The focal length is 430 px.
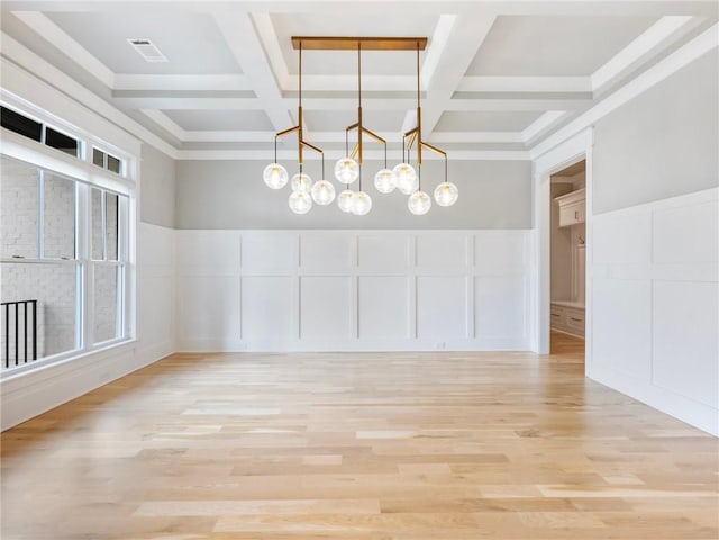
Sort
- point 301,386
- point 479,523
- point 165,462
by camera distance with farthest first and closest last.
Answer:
point 301,386 → point 165,462 → point 479,523

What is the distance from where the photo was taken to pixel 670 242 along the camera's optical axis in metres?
3.41

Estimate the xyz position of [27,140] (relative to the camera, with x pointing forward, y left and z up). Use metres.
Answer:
(3.23, 2.52, 0.98)

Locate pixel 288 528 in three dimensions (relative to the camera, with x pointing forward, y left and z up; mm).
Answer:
(1914, 321, -1159)

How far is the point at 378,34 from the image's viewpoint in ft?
10.8

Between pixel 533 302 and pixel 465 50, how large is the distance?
392cm

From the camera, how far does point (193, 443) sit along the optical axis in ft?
9.27

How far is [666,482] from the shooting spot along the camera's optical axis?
232 cm

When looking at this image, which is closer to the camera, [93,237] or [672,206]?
[672,206]

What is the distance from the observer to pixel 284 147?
5.89 meters

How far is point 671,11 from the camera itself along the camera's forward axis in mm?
2648

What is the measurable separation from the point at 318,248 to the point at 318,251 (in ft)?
0.16

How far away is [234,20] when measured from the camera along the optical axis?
2.82 metres

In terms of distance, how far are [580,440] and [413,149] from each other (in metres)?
4.14

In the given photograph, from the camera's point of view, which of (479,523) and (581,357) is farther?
(581,357)

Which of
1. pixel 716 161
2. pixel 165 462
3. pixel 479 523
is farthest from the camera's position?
pixel 716 161

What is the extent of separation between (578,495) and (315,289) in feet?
14.2

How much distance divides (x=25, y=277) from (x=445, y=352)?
16.9ft

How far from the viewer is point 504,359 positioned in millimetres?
5504

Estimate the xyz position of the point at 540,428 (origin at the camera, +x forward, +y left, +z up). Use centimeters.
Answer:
(311, -132, -115)

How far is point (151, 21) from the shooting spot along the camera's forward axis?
3.12m

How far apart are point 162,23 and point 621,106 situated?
4.07 m
